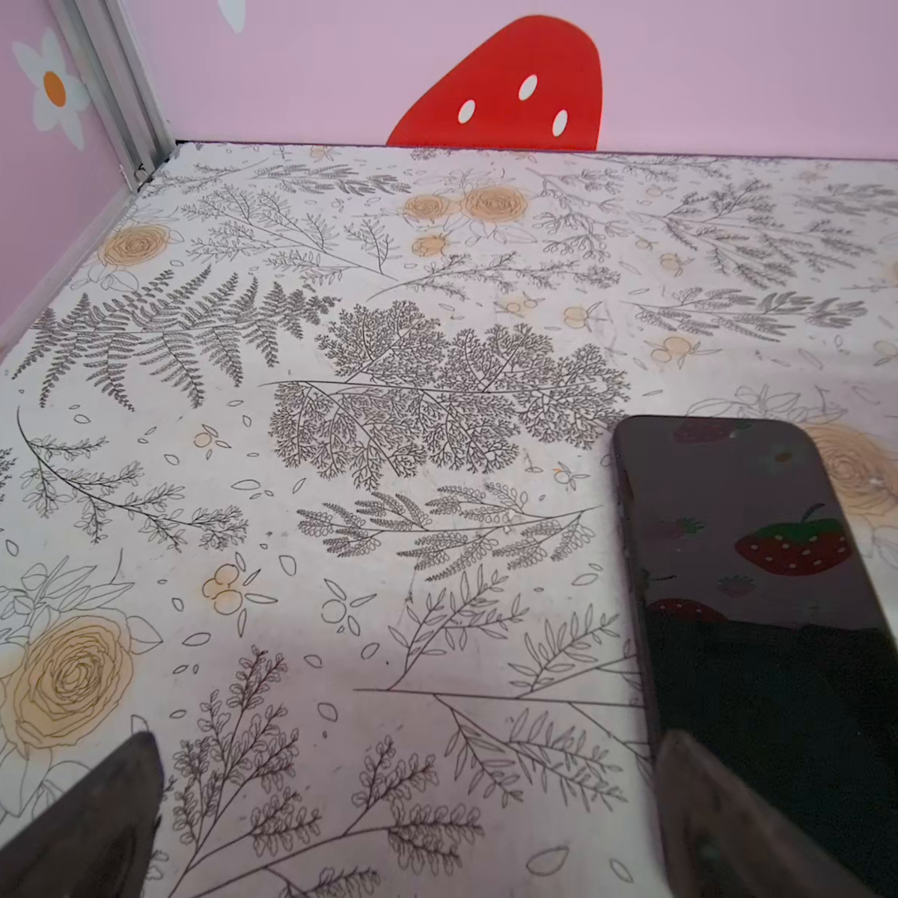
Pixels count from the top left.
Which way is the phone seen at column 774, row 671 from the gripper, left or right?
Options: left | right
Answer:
right
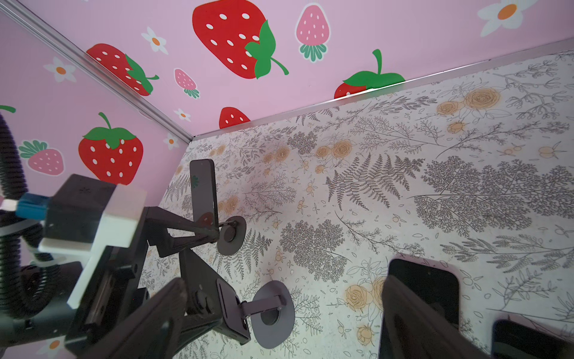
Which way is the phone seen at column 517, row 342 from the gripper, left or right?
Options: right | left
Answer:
right
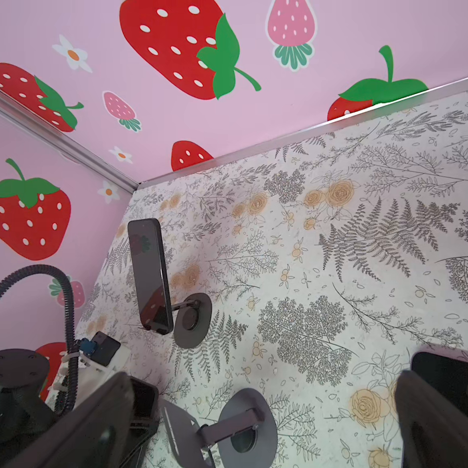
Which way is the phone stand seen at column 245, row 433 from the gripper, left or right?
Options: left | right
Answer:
left
